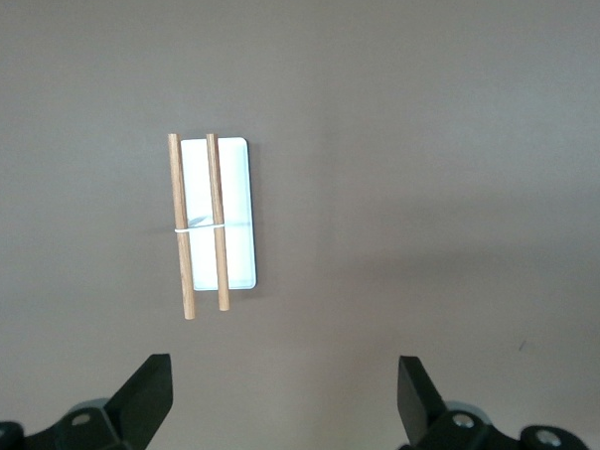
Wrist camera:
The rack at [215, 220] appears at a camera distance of 0.525 meters.
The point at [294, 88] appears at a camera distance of 0.593 meters.
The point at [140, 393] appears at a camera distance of 0.123 meters.
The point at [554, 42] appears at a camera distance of 0.575 meters.
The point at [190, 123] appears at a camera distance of 0.604 meters.
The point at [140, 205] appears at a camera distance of 0.623 meters.
